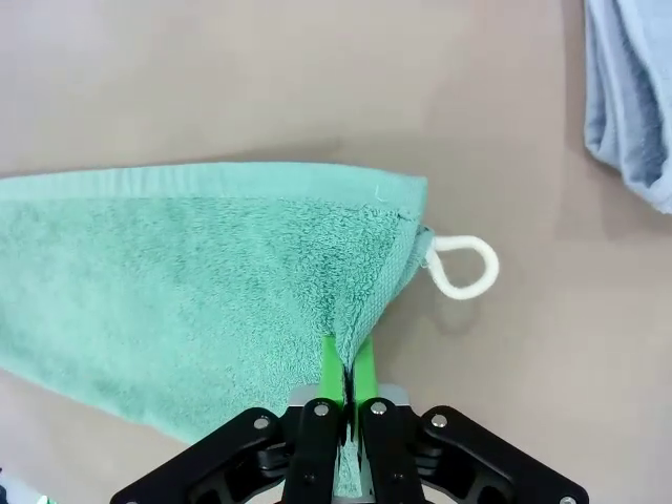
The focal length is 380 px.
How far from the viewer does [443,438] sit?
0.295 ft

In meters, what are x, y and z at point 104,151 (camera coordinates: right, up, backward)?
(-0.146, 0.067, -0.201)

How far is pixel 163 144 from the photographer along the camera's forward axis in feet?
0.64

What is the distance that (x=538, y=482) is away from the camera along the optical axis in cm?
7.0

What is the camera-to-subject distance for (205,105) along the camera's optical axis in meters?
0.19

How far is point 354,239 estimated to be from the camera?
152 mm

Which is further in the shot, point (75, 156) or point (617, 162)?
point (75, 156)

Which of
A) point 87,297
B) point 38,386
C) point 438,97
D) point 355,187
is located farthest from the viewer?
point 38,386

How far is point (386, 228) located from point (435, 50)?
10.3 centimetres

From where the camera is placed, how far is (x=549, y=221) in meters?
0.18

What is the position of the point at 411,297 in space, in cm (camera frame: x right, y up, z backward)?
(3.9, -2.1, -20.3)

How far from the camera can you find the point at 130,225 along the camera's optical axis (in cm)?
18.6

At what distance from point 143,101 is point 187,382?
0.17 meters

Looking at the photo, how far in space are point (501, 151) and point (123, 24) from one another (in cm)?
23.8

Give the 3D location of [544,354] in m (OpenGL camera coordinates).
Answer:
(0.125, -0.058, -0.203)

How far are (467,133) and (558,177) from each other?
5.6cm

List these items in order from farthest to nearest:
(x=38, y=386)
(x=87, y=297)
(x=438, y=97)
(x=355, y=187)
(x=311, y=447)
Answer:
1. (x=38, y=386)
2. (x=87, y=297)
3. (x=438, y=97)
4. (x=355, y=187)
5. (x=311, y=447)

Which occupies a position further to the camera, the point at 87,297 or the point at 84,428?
the point at 84,428

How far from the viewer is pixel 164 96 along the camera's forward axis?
18.9cm

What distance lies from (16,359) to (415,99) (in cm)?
34.6

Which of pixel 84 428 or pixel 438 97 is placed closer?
pixel 438 97

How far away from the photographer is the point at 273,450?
0.09 m

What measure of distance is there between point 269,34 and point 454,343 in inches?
7.84
